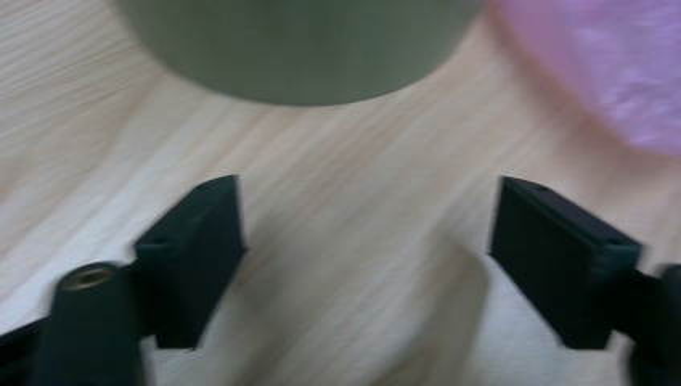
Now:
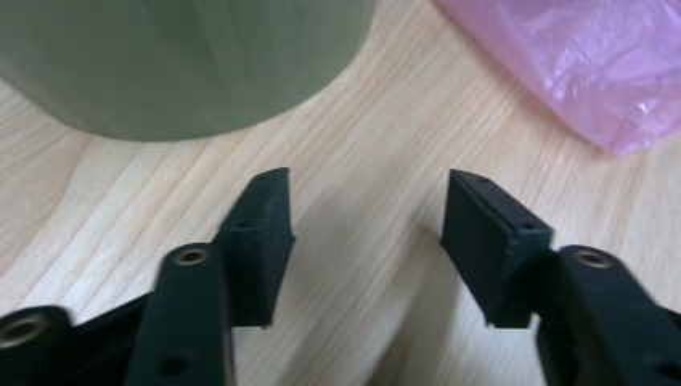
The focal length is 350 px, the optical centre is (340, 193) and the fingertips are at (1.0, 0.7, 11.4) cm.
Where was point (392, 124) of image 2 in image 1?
[442, 132]
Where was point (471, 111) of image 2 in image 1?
[524, 131]
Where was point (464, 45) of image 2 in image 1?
[519, 71]
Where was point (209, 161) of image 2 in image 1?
[257, 138]
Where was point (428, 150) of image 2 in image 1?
[475, 163]
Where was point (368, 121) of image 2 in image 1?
[418, 125]
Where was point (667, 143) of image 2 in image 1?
out of view
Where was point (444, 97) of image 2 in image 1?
[498, 112]
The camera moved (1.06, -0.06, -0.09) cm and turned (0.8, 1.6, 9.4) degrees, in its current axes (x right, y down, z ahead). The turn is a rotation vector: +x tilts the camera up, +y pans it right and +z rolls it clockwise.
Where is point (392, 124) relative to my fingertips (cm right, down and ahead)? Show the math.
Same point in image 1: (442, 132)
Lens distortion: small
Corrected for the turn = (442, 132) rotated by (-0.8, -1.6, -9.4) degrees = (420, 123)
Disparity in x = 420 - 392 = 28 px
Pixels from centre = 420 - 340 = 80 px
Depth = (focal length × move right - pixels from centre × move ahead) / disparity = (350 × 1.06 - 80 × (-0.09)) / 28 = (371 - (-7.2)) / 28 = 378.2 / 28 = 13.5 cm
Right of the camera = (x - centre x) × depth / focal length = (392 - 340) × 13.5 / 350 = 2.0 cm
Down from the camera = (y - centre y) × depth / focal length = (124 - 193) × 13.5 / 350 = -2.7 cm
Offset = (right, down, depth) - fingertips = (2.0, -2.7, 13.5) - (1.0, 0.7, 11.4) = (1.0, -3.4, 2.1) cm
Between the fingers? no
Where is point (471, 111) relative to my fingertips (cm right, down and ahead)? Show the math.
Same point in image 1: (524, 131)
Lens distortion: small
Corrected for the turn = (524, 131) rotated by (-0.8, -1.6, -9.4) degrees = (499, 109)
Disparity in x = 499 - 471 = 28 px
Pixels from centre = 499 - 340 = 159 px
Depth = (focal length × move right - pixels from centre × move ahead) / disparity = (350 × 1.06 - 159 × (-0.09)) / 28 = (371 - (-14.31)) / 28 = 385.31 / 28 = 13.8 cm
Right of the camera = (x - centre x) × depth / focal length = (471 - 340) × 13.8 / 350 = 5.2 cm
Down from the camera = (y - centre y) × depth / focal length = (111 - 193) × 13.8 / 350 = -3.2 cm
Offset = (right, down, depth) - fingertips = (5.2, -3.2, 13.8) - (1.0, 0.7, 11.4) = (4.2, -3.9, 2.4) cm
Between the fingers? no
